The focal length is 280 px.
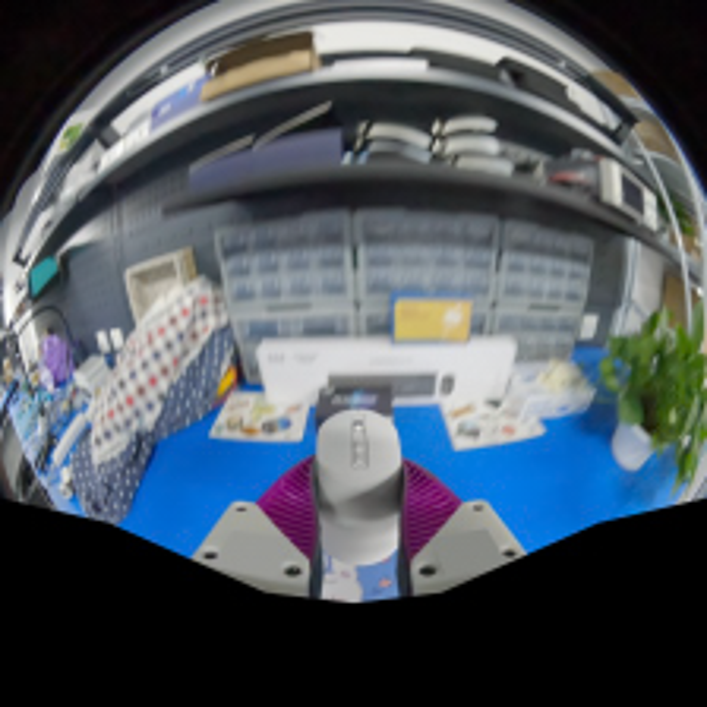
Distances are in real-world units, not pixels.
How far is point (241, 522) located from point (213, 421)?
543 millimetres

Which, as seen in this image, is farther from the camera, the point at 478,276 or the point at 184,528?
the point at 478,276

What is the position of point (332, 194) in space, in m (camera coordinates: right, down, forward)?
(-0.049, -0.370, 0.569)

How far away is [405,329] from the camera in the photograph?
1.613 ft

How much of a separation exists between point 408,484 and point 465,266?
477 millimetres

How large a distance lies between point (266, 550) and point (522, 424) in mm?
563

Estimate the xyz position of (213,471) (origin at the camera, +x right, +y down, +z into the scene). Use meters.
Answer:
(-0.259, 0.219, 0.424)

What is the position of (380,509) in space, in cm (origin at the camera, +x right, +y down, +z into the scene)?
(1.3, 8.1, 12.5)

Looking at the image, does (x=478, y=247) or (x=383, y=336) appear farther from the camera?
(x=383, y=336)

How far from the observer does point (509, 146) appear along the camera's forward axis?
45.5 cm

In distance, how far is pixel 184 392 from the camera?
50.7 centimetres

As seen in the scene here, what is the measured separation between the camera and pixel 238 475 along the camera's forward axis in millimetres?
423

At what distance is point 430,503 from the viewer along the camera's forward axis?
0.334 feet

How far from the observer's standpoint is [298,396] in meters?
0.58

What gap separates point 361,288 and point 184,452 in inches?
19.38

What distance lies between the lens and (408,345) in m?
0.51

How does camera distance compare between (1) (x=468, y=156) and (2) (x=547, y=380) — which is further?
(2) (x=547, y=380)

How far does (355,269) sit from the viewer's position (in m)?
0.52

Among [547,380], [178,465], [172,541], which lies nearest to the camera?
[172,541]

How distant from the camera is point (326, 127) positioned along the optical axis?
1.230 ft

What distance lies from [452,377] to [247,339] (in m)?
0.45

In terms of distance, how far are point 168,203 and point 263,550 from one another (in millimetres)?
496

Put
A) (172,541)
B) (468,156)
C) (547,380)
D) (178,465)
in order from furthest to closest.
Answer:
(547,380), (178,465), (468,156), (172,541)
